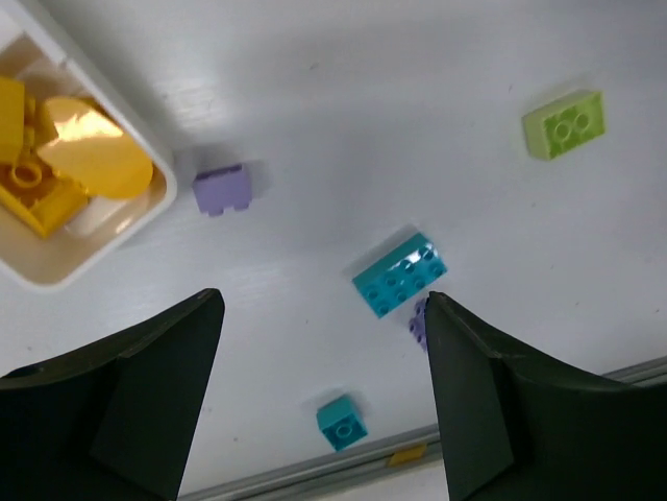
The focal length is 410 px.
The range from the camera to the orange legos is 0.22 meters.
Tip to tip, the teal brick at 400,273 measures about 0.06 meters.
The lime brick at 564,124 and the orange legos at 42,167 are 0.33 meters apart.
Between the lavender brick at 222,189 and the lime brick at 564,124, the more distant from the lens is the lime brick.
The span of the teal brick at 400,273 from edge to edge is 0.04 meters.
The vector from the lavender brick at 222,189 to the teal brick at 400,273 has a length of 0.14 meters.
The camera sees the teal brick at 400,273 at a depth of 0.30 meters.
